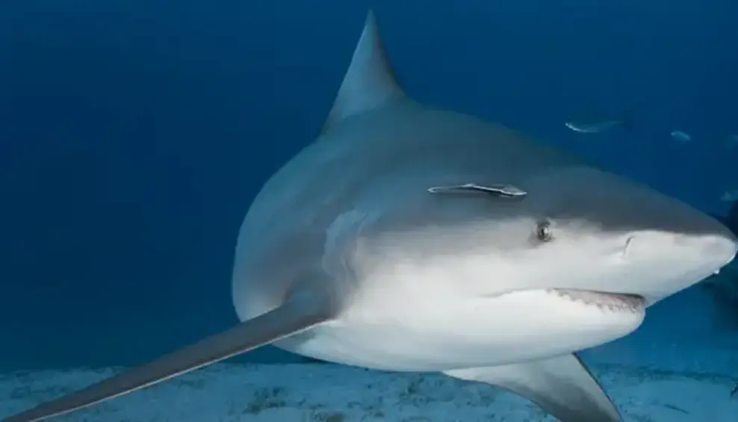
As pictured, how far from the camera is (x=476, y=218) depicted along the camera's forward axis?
1.72m

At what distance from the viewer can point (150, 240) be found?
14625 mm

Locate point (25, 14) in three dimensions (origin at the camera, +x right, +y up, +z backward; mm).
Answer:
(-6775, 3869, -14516)

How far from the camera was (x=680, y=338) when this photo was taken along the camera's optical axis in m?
12.7

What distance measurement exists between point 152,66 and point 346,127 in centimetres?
1453

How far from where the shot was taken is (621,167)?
21500 mm

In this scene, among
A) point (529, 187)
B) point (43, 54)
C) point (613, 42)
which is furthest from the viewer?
point (613, 42)

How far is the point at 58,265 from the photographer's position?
41.2ft

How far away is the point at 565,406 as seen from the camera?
2.73 meters

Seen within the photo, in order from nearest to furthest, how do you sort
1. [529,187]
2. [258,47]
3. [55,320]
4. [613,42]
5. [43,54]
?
[529,187] < [55,320] < [43,54] < [258,47] < [613,42]

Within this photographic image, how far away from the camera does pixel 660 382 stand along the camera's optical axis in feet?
20.7

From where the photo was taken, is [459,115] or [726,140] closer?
[459,115]

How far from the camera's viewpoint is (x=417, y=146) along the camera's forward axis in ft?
7.74

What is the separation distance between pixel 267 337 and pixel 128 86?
15.0 meters

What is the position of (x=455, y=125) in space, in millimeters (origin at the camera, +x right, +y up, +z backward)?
(285, 282, -2438)

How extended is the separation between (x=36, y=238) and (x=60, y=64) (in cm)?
395

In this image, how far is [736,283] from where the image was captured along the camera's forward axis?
8.31m

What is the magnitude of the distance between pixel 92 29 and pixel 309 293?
1524 centimetres

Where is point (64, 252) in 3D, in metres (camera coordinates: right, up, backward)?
(-5.31, -0.72, -12.86)

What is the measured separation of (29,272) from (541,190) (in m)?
12.1

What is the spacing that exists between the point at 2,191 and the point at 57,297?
2.27 meters

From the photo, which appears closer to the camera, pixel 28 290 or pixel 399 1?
pixel 28 290

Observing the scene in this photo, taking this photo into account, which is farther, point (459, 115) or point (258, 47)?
point (258, 47)
